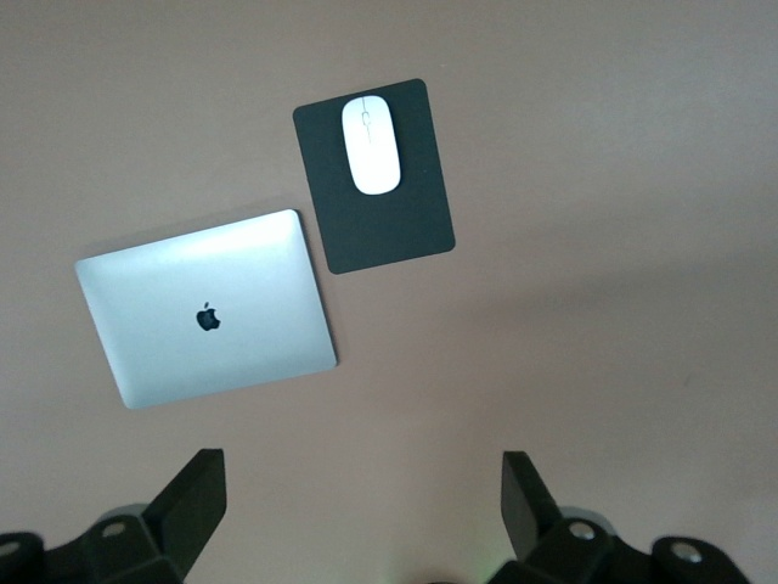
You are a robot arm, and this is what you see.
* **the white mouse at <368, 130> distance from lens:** 549 millimetres.
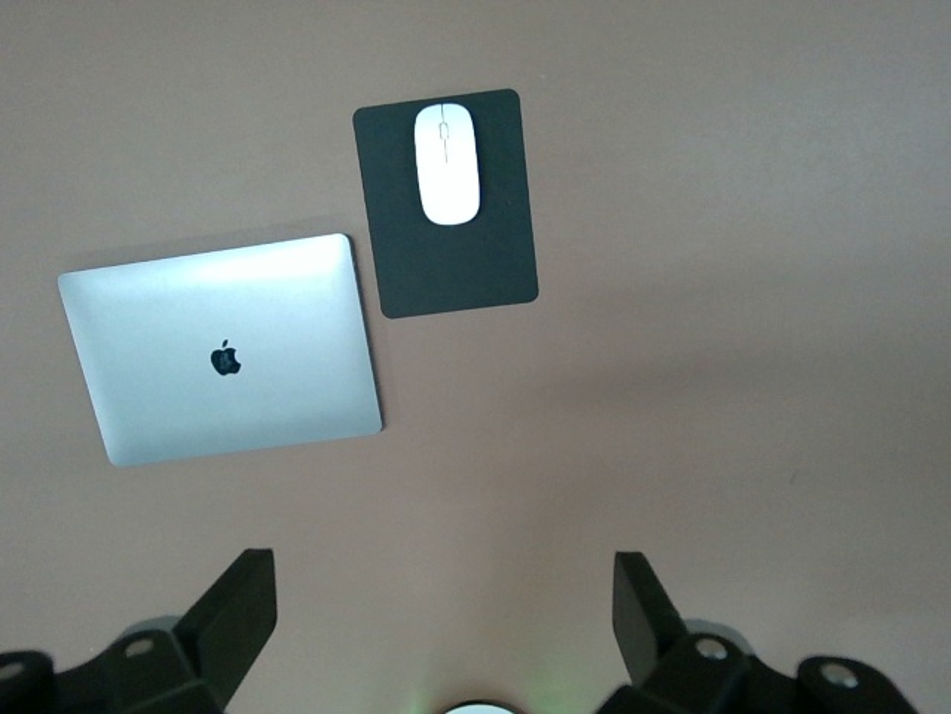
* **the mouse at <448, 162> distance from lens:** 552 millimetres.
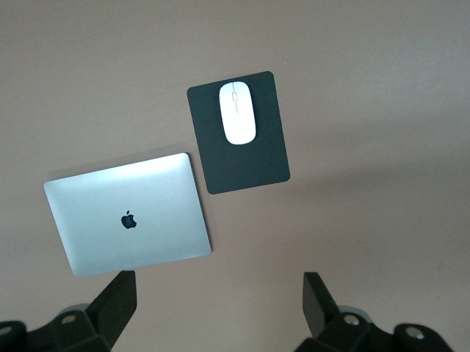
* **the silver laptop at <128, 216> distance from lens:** 573 millimetres.
